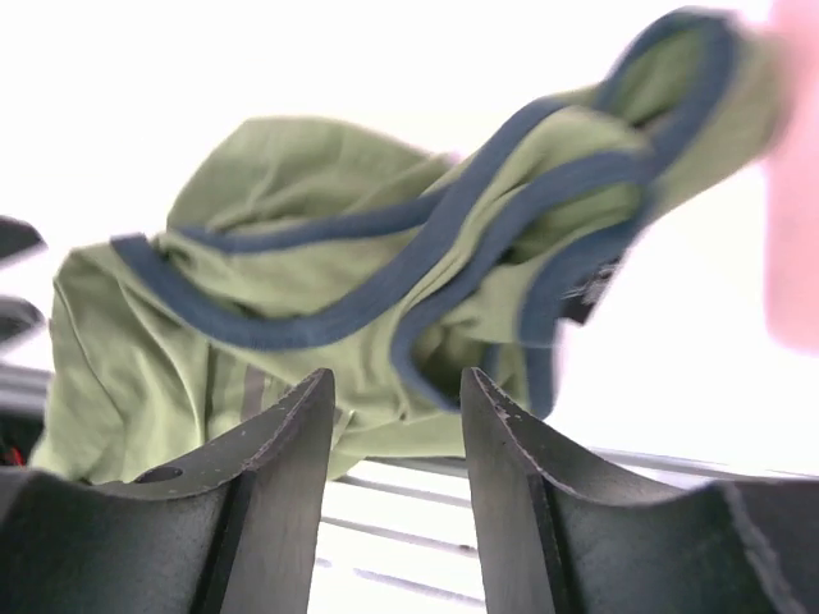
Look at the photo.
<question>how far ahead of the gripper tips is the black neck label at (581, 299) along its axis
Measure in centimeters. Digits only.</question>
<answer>5.0</answer>
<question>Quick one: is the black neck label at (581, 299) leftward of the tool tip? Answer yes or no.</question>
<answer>No.</answer>
